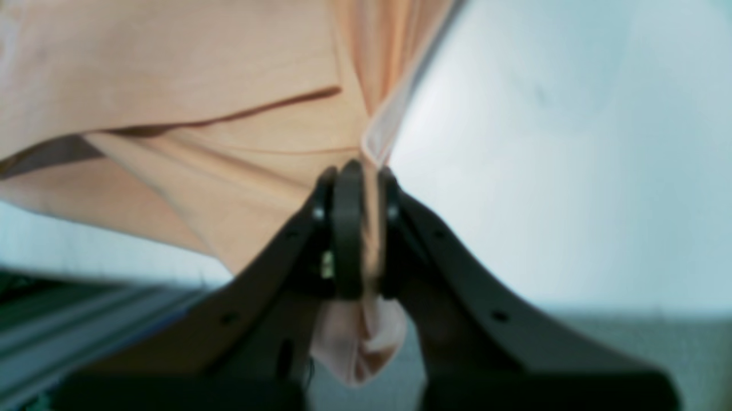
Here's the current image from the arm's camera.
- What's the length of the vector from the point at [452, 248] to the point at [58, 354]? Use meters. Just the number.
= 0.341
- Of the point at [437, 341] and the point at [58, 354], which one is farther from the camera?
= point at [58, 354]
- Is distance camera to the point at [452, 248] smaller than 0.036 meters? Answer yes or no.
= no
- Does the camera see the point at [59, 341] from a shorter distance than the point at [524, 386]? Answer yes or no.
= no
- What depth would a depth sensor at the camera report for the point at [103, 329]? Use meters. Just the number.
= 0.285
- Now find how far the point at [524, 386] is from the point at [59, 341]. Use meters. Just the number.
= 0.356
